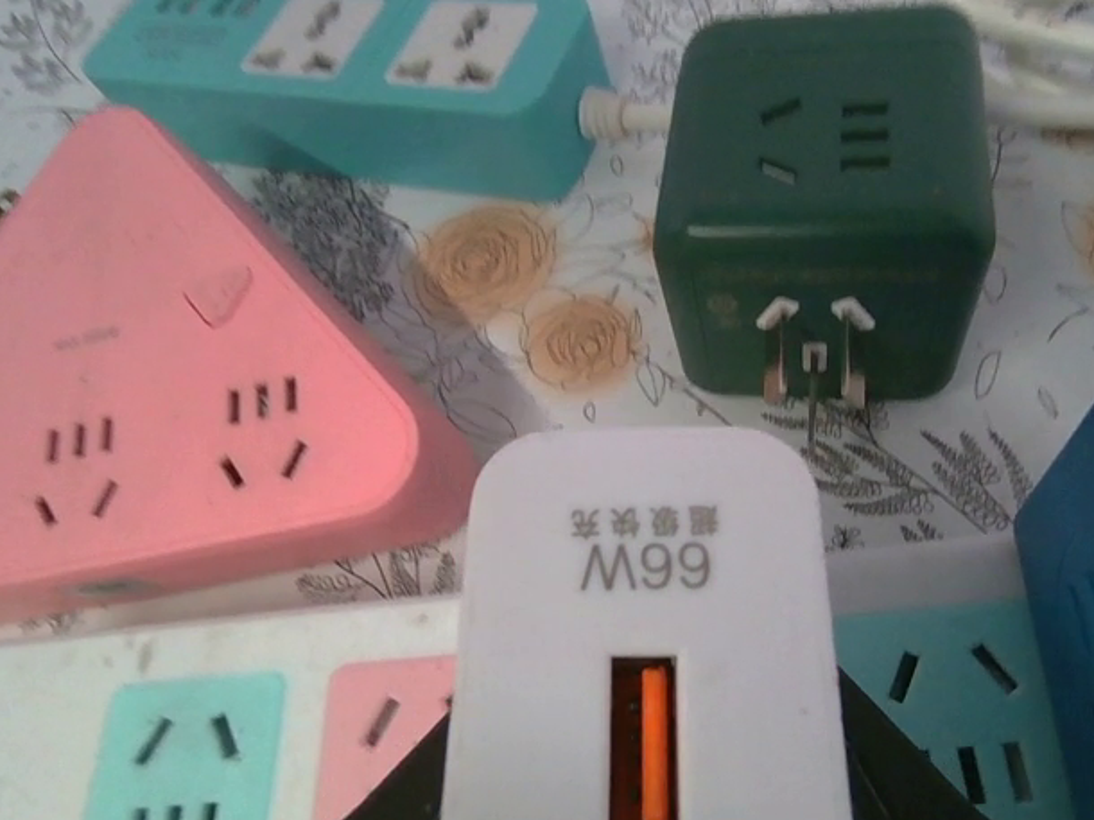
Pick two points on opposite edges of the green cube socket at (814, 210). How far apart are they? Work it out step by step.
Physical size: about 5.4 cm
Edges: (657, 221), (991, 198)
Size in pixels = sqrt((991 - 657)^2 + (221 - 198)^2) = 335 px
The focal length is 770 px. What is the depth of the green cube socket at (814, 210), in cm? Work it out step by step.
Depth = focal length * physical size / size in pixels = 770 * 5.4 / 335 = 12.4 cm
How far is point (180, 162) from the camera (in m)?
0.179
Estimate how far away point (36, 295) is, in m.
0.174
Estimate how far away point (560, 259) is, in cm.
20.4
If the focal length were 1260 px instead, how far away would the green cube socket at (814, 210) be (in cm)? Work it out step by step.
Depth = focal length * physical size / size in pixels = 1260 * 5.4 / 335 = 20.3 cm
